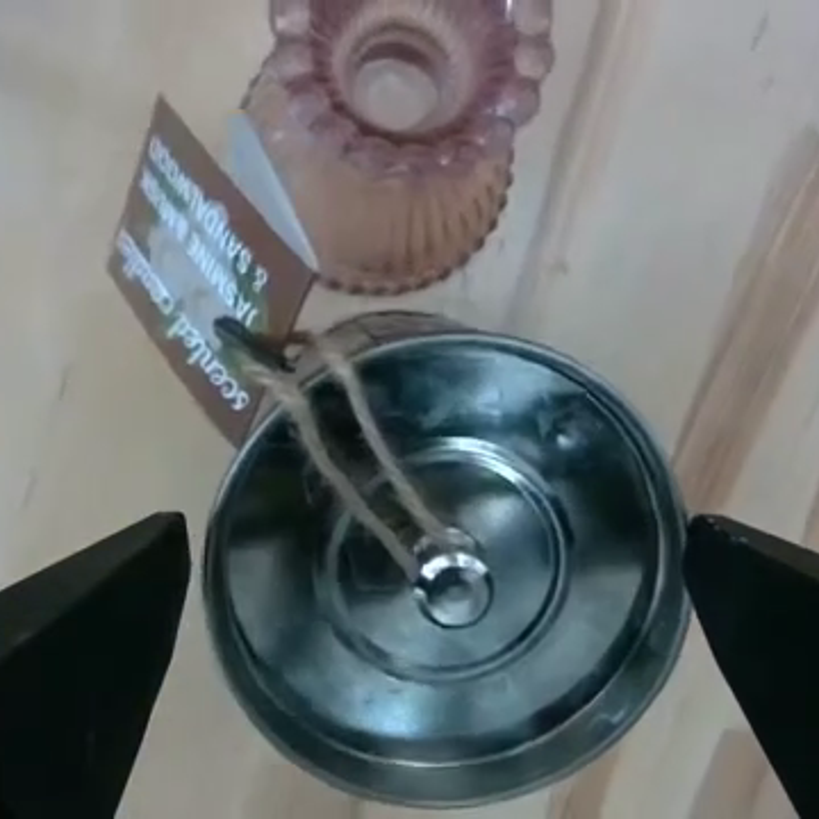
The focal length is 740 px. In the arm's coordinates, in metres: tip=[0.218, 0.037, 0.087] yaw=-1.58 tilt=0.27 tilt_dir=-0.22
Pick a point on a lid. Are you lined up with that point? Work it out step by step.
Lid: at (447, 685)
Where the gripper would land: (442, 545)
Offset right in the picture ≈ 0.000 m
Offset up in the picture ≈ -0.022 m
Picture right, in the arm's axes = (cos(yaw), sin(yaw)) = (cos(-1.58), sin(-1.58)) = (-0.009, -1.000)
Picture up, in the arm's axes = (-sin(yaw), cos(yaw)) = (1.000, -0.009)
Move = offset right × picture right + offset up × picture up = 0.000 × (-0.009, -1.000) + (-0.022) × (1.000, -0.009) = (-0.022, 0.000) m
New position = tip + move = (0.218, 0.037) + (-0.022, 0.000) = (0.196, 0.037) m
Length of the move = √((-0.022)² + 0.000²) = 0.022 m
Lined up (within 0.02 m)? 0.022 ≥ 0.02, so no
